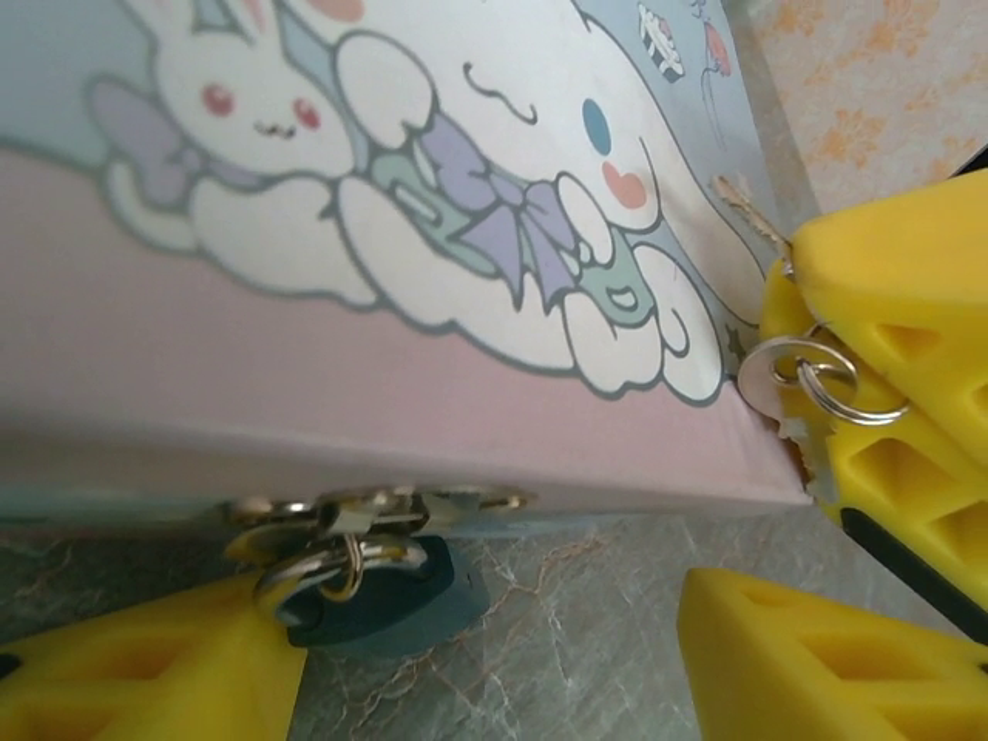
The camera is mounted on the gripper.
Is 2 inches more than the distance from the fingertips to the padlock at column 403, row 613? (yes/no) Yes
